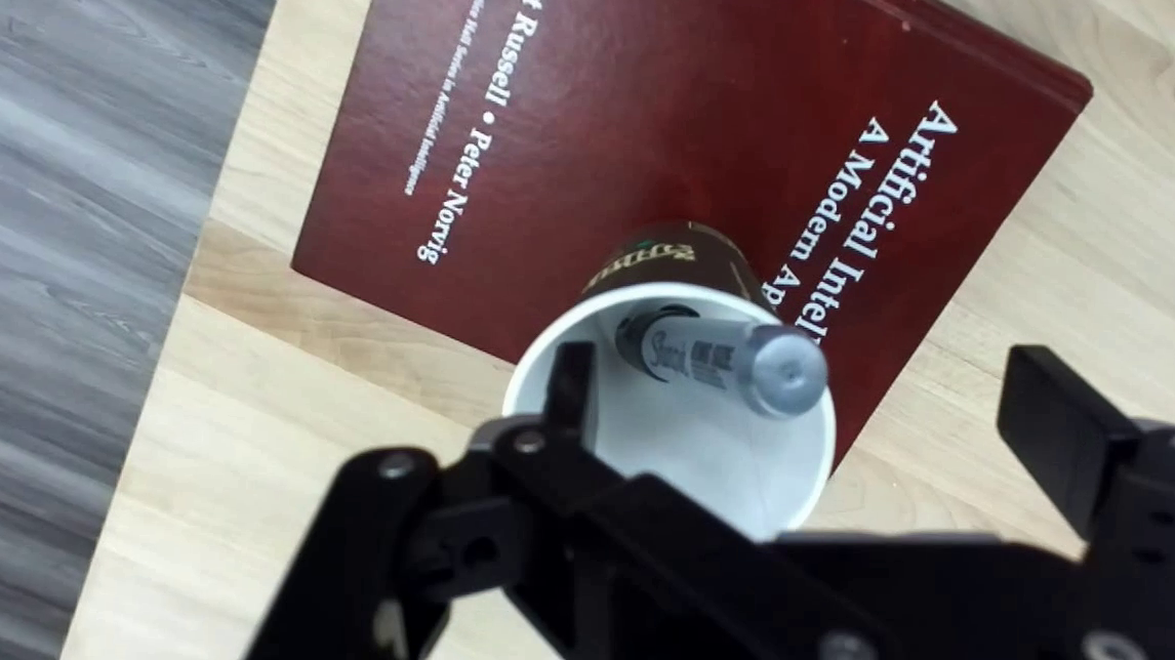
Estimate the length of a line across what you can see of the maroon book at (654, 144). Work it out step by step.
Physical span ≈ 24.3 cm
Edges: (357, 53), (984, 246)
Span in the image = √((984 - 357)² + (246 - 53)²) = 656 px
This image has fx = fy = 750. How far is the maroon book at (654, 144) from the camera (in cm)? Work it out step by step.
Distance from the camera = focal length × physical span / span in the image = 750 × 24.3 / 656 = 27.8 cm
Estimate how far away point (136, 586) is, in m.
0.414
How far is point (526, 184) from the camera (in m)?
0.286
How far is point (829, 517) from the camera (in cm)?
38.3
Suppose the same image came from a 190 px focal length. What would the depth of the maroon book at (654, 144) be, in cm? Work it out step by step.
Distance from the camera = focal length × physical span / span in the image = 190 × 24.3 / 656 = 7.0 cm
